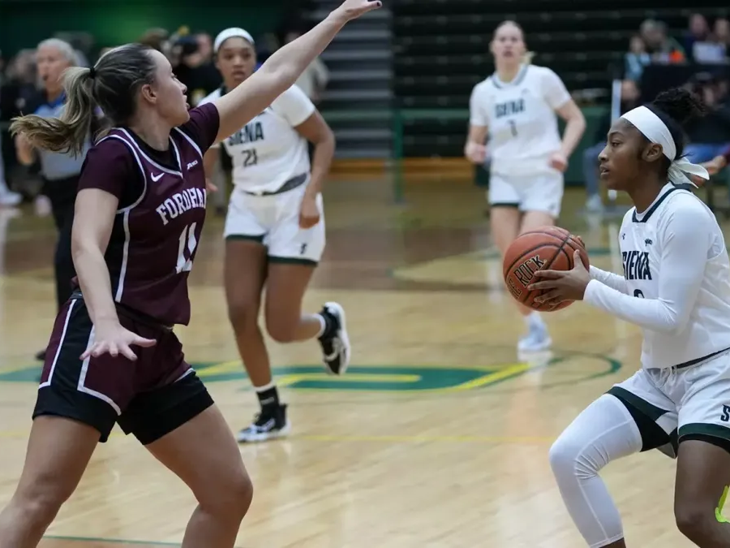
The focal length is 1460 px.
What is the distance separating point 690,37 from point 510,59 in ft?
35.0

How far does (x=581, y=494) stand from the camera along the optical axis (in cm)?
439

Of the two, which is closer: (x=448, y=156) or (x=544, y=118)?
(x=544, y=118)

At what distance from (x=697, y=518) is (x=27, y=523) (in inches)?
73.2

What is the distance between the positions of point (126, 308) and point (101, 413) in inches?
12.5

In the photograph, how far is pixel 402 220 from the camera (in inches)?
710

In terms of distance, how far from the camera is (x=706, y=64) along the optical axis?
18.0 metres

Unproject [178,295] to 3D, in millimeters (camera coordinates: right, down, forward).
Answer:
(-554, 63, 4355)

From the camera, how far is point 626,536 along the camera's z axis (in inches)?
220

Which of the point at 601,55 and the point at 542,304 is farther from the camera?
the point at 601,55

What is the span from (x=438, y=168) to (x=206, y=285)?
11.1m

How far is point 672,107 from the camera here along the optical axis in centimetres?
452

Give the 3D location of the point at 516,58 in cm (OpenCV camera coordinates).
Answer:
(104, -148, 996)

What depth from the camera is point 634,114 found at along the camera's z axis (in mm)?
4480

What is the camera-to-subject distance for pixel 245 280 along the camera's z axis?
7.29 metres

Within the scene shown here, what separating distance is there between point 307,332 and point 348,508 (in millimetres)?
1769

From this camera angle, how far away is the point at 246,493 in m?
4.41

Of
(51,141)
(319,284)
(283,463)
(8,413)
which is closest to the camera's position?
(51,141)

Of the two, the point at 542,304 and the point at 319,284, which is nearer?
the point at 542,304

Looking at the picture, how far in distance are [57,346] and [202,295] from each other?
322 inches

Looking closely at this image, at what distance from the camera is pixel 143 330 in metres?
4.28

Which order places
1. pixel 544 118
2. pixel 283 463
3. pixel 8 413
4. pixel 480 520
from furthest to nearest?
pixel 544 118 > pixel 8 413 > pixel 283 463 > pixel 480 520

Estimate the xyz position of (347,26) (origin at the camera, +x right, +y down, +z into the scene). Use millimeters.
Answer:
(-306, -4348, 25615)
